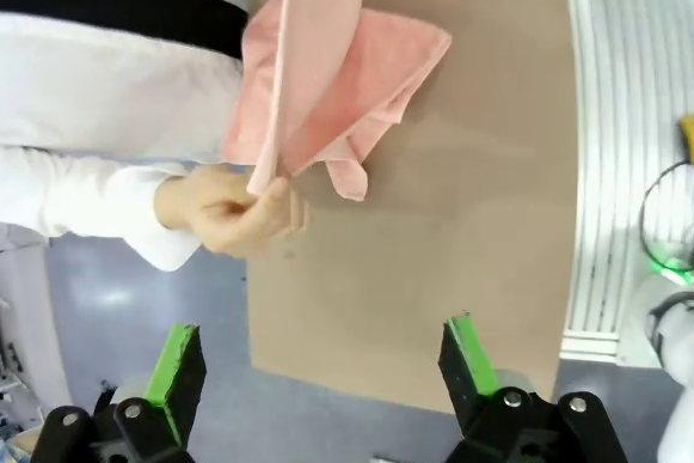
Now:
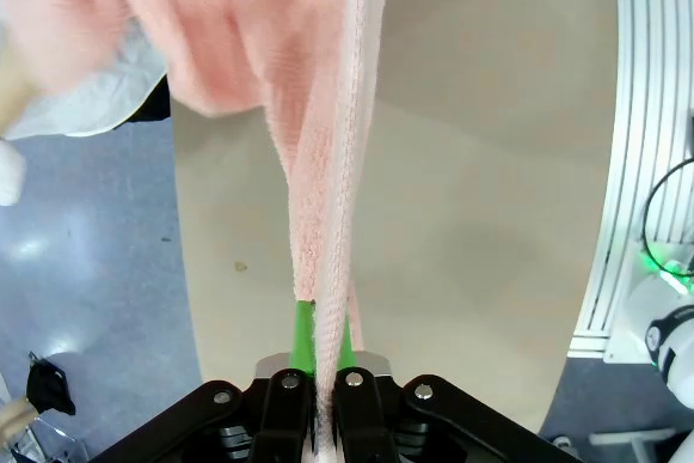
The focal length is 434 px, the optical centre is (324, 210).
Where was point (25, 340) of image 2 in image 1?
[100, 369]
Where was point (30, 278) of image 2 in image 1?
[114, 309]
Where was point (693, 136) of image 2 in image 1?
[679, 140]
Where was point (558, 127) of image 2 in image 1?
[530, 128]
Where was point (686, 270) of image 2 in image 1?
[686, 266]
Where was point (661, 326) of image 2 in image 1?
[656, 313]
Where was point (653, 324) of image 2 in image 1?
[650, 313]
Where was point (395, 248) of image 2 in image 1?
[406, 234]
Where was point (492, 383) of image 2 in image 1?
[494, 363]
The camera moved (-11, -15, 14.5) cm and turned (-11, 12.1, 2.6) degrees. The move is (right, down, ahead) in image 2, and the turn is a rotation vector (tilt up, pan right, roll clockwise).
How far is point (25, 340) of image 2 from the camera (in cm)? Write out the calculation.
Same point in image 1: (100, 369)
Lens distortion: too large to triangulate
Depth: about 237.4 cm
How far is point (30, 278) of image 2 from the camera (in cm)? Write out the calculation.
Same point in image 1: (114, 309)
Lens distortion: too large to triangulate
Depth: about 214.9 cm
